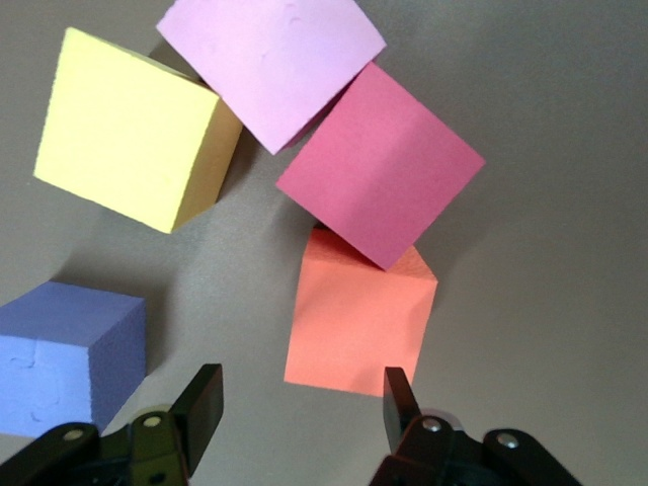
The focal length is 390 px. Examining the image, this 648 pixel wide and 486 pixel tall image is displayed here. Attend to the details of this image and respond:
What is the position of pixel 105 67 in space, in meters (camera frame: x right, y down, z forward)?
(-0.082, -0.067, 0.145)

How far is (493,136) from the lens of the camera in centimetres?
20.7

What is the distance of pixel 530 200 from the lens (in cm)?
21.6

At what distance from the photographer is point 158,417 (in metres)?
0.114

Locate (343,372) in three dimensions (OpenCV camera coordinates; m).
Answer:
(0.008, 0.058, 0.182)

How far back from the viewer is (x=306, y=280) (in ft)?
0.559

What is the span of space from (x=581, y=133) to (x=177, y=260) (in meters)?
0.235

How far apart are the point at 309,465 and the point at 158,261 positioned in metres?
0.174

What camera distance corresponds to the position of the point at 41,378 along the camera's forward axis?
19.2 centimetres

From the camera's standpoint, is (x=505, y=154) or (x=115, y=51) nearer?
(x=115, y=51)

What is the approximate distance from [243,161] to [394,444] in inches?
6.19

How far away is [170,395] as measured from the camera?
26.2cm

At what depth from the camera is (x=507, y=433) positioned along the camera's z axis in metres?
0.105

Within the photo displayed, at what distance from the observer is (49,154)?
0.508 feet

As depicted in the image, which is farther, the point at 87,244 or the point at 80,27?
the point at 87,244

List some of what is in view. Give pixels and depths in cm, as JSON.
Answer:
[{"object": "dark pink block", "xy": [380, 167], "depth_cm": 15.5}, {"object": "orange block", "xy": [356, 322], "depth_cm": 17.5}]

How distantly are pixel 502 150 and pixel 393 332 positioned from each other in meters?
0.116

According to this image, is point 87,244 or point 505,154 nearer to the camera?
point 505,154
